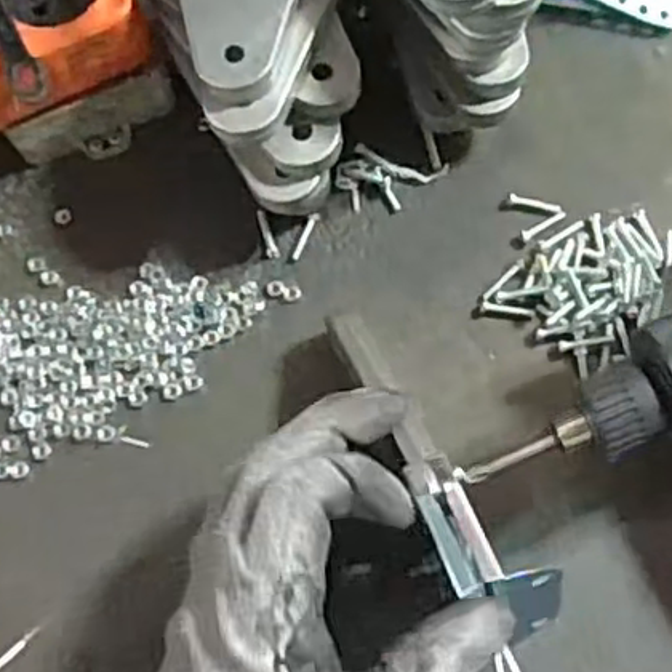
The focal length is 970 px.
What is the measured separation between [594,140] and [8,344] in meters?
0.270

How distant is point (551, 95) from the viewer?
0.438 metres

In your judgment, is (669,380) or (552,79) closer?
(669,380)

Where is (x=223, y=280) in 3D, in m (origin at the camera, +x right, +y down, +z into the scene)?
(-0.048, -0.024, 0.414)

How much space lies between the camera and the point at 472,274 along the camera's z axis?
0.407 metres

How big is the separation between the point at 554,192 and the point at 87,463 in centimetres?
22.6

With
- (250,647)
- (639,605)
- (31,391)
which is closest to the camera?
(250,647)

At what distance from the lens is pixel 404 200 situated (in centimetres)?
42.3

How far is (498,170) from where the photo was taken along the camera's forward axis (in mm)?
422

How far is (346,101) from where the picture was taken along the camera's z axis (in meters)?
0.371

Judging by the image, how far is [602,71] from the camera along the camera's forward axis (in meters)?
0.441

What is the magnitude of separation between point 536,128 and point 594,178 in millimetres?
35

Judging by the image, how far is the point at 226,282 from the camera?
414 millimetres

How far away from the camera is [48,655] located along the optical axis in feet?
1.198

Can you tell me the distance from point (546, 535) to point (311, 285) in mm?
139

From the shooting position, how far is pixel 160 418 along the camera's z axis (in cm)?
39.8

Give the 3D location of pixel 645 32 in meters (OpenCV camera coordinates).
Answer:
(0.145, -0.142, 0.445)

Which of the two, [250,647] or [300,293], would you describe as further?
[300,293]

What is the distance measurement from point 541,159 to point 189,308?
0.549ft

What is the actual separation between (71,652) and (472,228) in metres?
0.231

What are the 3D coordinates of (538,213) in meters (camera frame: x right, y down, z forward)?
(0.086, -0.053, 0.410)

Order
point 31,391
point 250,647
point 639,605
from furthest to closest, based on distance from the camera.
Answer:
point 31,391 > point 639,605 > point 250,647
